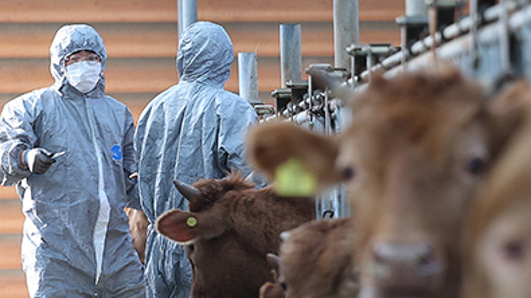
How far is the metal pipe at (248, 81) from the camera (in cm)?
2087.5
